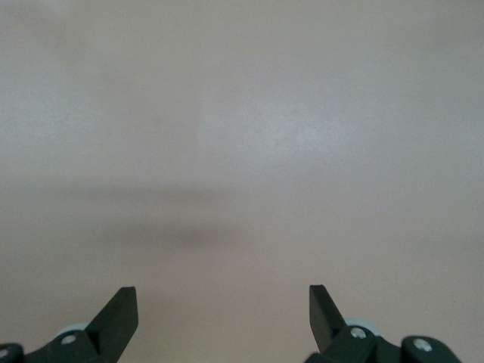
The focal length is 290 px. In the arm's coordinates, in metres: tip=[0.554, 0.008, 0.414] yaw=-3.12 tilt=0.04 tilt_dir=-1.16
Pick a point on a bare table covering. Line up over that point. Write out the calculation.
Bare table covering: at (243, 150)
Spot straight below the gripper: (239, 195)
Error right in the image ≈ 0.009 m
Error up in the image ≈ 0.088 m
Image right, in the arm's axes = (cos(yaw), sin(yaw)) = (cos(-3.12), sin(-3.12)) = (-1.000, -0.022)
Image up, in the arm's axes = (-sin(yaw), cos(yaw)) = (0.022, -1.000)
Move = error right × image right + error up × image up = 0.009 × (-1.000, -0.022) + 0.088 × (0.022, -1.000) = (-0.007, -0.088) m
Goal = tip + move = (0.554, 0.008) + (-0.007, -0.088) = (0.547, -0.080) m
Distance to move = √((-0.007)² + (-0.088)²) = 0.088 m
Lined up before the move (within 0.02 m)? 0.088 ≥ 0.02, so no
